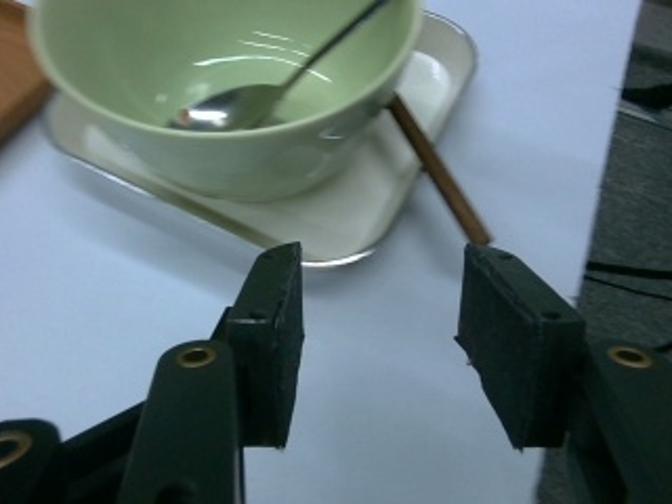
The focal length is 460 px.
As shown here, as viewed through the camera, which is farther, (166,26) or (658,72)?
(658,72)

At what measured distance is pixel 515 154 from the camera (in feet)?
0.67

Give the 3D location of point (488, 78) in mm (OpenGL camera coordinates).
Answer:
(76, 86, -224)

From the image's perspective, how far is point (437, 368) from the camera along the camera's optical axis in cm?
15.5

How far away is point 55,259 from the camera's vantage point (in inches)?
6.74

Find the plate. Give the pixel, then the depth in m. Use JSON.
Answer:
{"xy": [362, 211], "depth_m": 0.184}

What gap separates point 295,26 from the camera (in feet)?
0.64

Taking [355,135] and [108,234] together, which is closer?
[355,135]

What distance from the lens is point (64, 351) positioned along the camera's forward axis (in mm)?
155

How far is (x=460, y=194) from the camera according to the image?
16.1 centimetres

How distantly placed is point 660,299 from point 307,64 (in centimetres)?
95.1

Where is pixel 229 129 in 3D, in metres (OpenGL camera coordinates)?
(-0.040, 0.047, -0.174)

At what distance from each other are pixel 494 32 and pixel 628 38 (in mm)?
75

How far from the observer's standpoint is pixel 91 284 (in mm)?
167

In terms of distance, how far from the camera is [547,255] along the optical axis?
17.8 cm

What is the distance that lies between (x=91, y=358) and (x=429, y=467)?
0.12 meters

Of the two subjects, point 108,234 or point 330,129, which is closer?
point 330,129

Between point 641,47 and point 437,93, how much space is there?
1327 mm
